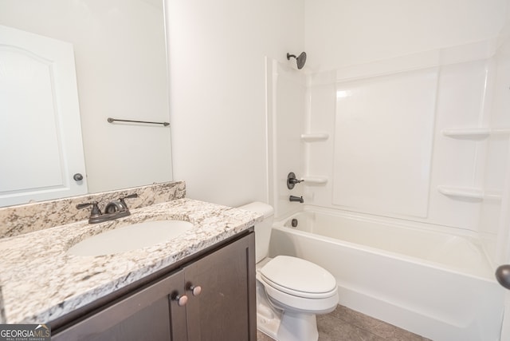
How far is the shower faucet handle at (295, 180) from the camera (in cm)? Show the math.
Edges: (289, 172), (301, 182)
Physical size ≈ 15.1 cm
Apparent size = √((301 - 289)² + (182 - 172)²) = 16 px
Focal length ≈ 220 px
Depth = focal length × physical size / apparent size = 220 × 15.1 / 16 = 207.6 cm
